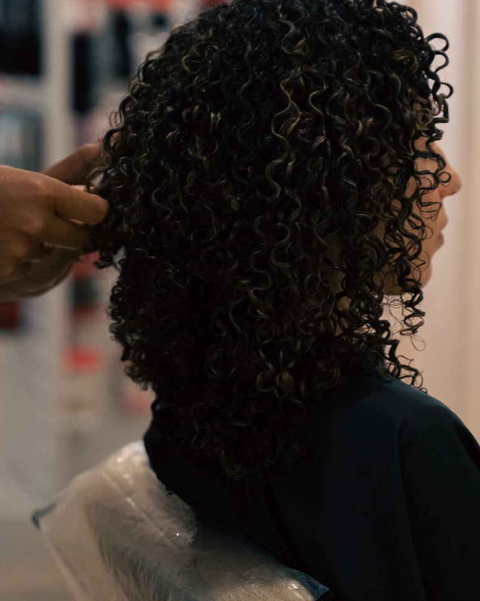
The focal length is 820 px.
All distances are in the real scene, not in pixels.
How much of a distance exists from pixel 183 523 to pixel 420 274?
452 mm

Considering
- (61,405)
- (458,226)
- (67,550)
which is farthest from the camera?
(61,405)

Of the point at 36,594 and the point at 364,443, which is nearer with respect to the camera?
the point at 364,443

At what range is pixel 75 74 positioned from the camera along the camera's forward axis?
3.59m

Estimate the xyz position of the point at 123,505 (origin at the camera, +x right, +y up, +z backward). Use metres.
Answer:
(-0.17, -0.29, -1.18)

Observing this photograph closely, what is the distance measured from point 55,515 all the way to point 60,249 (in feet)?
1.37

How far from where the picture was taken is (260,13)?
3.22 feet

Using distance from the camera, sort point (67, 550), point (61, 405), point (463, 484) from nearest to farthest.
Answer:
1. point (463, 484)
2. point (67, 550)
3. point (61, 405)

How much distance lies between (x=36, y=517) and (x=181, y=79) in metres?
0.76

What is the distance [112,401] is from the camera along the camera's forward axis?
4150 millimetres

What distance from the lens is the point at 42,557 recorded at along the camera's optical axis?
306 centimetres

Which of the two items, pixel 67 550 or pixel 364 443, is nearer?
pixel 364 443

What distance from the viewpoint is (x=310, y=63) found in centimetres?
94

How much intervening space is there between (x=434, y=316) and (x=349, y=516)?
1.09 m

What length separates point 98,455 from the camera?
3.90 m

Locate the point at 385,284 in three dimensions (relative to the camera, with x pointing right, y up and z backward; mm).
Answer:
(192, 21, -1081)

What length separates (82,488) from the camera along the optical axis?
49.6 inches

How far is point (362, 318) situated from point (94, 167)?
0.45 metres

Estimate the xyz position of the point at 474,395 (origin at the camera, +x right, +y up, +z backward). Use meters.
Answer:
(0.55, -0.22, -1.94)

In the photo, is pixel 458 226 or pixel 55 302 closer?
pixel 458 226

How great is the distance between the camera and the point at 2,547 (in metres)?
3.09

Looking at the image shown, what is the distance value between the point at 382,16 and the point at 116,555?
0.78 meters

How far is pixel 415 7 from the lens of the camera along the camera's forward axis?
185 cm
